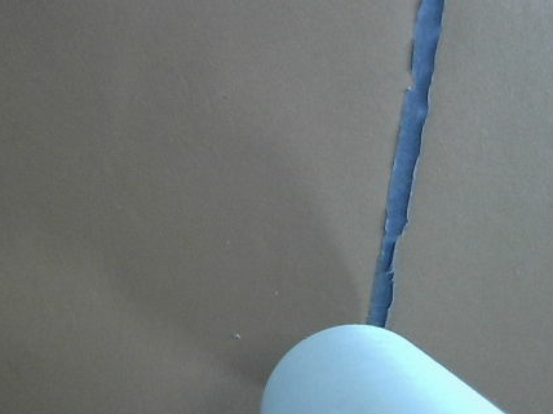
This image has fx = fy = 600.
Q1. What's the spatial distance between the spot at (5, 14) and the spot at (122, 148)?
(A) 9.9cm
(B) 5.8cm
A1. B

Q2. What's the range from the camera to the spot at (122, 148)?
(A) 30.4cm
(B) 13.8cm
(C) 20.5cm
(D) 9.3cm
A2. C

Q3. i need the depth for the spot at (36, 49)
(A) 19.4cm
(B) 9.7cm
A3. A

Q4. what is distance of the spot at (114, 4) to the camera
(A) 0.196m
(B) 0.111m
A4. A

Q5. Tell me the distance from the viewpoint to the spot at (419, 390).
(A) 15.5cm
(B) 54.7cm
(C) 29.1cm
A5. A

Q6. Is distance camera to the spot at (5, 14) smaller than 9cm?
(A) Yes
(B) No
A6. B

